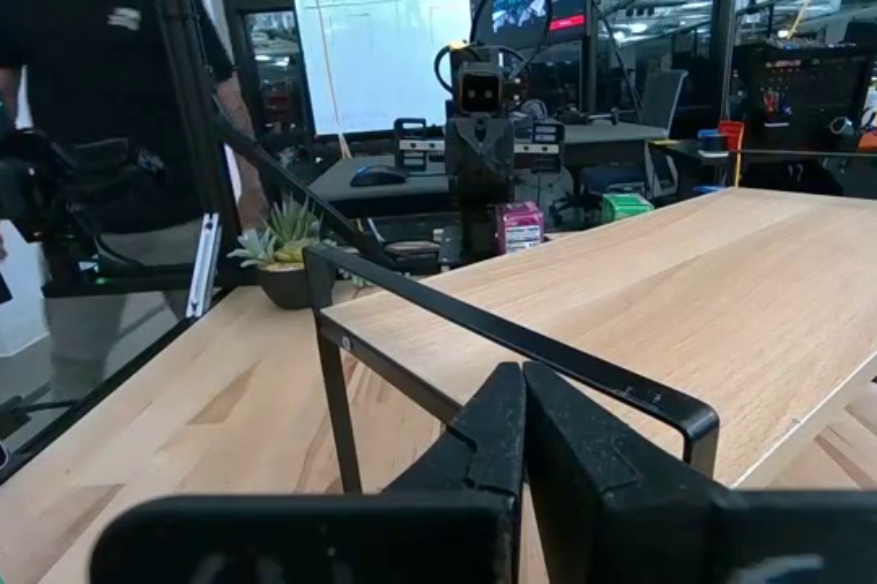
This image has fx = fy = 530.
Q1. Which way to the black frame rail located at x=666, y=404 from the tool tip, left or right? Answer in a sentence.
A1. To bring the tool in line with the black frame rail located at x=666, y=404, nudge it right.

